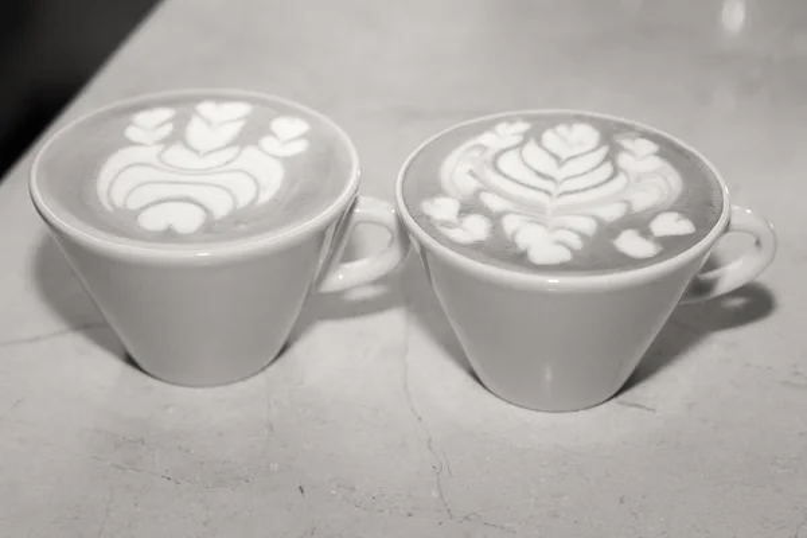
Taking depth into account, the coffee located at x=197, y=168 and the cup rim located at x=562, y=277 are 0.130 m apart.
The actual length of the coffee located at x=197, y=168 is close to 0.100 m.
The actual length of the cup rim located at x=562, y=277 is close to 0.092 m.
